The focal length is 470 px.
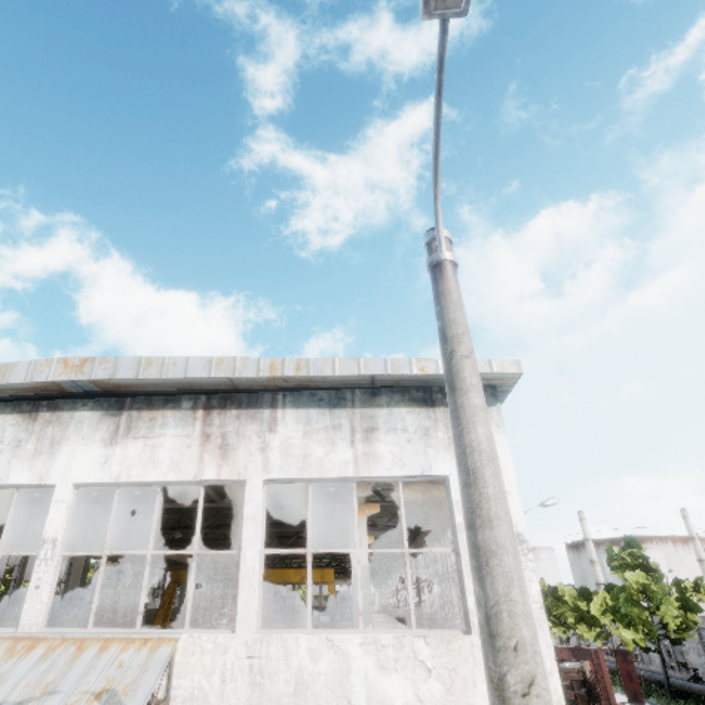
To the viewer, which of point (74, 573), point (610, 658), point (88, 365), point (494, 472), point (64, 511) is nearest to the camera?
point (494, 472)

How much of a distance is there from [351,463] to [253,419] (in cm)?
233

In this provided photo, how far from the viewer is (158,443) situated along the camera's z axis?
33.6 ft

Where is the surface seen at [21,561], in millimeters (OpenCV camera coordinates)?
(-14995, 9465, 21120)

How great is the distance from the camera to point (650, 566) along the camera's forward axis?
3682cm

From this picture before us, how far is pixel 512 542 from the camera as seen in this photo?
341 centimetres

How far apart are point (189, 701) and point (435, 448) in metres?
6.18

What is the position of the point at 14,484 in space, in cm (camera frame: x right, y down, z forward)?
(-731, 286, 991)

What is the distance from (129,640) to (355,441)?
5.38m

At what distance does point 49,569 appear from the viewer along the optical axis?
916 centimetres

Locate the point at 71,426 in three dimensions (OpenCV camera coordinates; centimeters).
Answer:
(-636, 169, 1041)

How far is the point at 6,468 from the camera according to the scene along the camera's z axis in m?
10.0

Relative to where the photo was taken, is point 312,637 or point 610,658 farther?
point 610,658

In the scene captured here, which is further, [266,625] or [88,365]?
[266,625]

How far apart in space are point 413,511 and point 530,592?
17.2m

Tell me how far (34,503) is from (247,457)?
18085 mm

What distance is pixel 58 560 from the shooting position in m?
9.37

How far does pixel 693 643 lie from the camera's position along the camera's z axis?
1569 inches

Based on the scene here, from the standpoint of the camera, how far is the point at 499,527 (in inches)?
135

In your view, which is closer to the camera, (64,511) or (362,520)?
(64,511)

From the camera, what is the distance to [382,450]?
33.3 feet

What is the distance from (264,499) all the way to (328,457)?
60.7 inches

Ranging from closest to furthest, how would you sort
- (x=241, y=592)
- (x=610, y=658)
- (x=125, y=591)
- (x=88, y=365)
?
1. (x=241, y=592)
2. (x=88, y=365)
3. (x=125, y=591)
4. (x=610, y=658)
